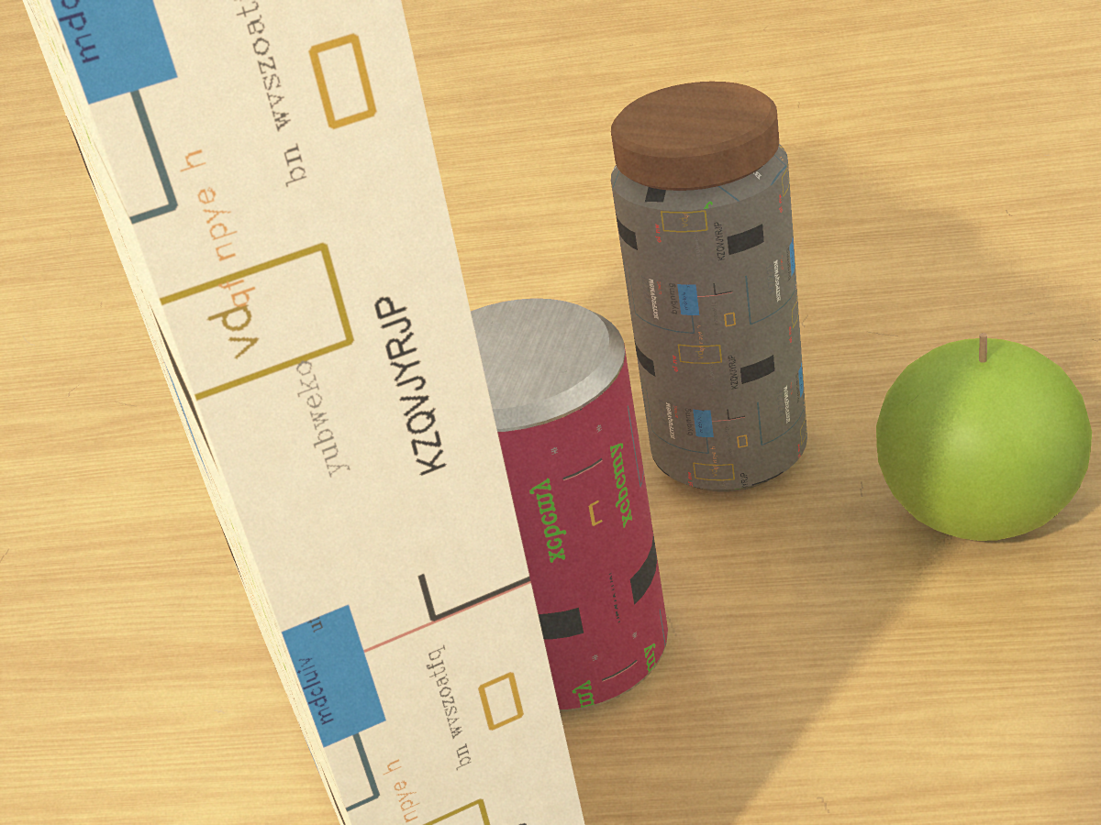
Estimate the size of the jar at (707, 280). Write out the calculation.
Physical span: about 14.9 cm
Opposite edges: (693, 83), (722, 491)
Span in the image = sqrt((722 - 693)^2 + (491 - 83)^2) = 409 px
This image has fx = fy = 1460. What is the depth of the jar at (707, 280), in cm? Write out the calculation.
Depth = focal length * physical span / span in the image = 1460 * 14.9 / 409 = 53.2 cm
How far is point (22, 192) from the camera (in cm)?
88.8
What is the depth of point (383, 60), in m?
0.242
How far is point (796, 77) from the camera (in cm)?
84.7
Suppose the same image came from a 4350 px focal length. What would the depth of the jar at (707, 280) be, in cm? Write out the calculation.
Depth = focal length * physical span / span in the image = 4350 * 14.9 / 409 = 158.5 cm
